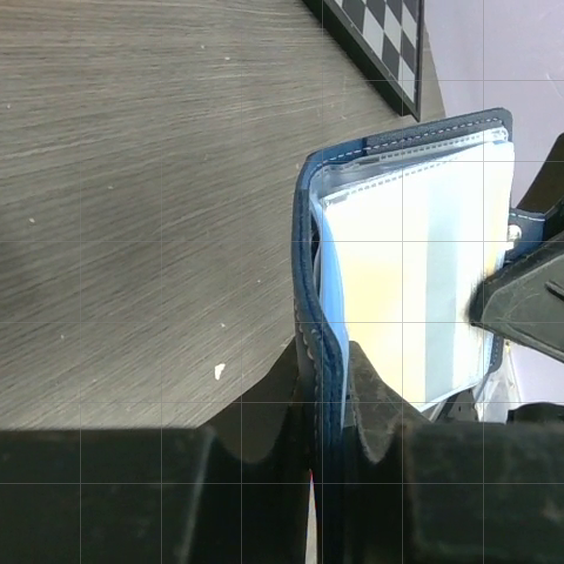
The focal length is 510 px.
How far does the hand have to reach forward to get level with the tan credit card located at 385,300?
1.1 centimeters
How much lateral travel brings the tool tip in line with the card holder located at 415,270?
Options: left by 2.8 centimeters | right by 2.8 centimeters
right by 2.8 centimeters
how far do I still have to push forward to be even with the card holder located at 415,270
1.9 centimeters
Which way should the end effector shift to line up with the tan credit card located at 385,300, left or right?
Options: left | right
right
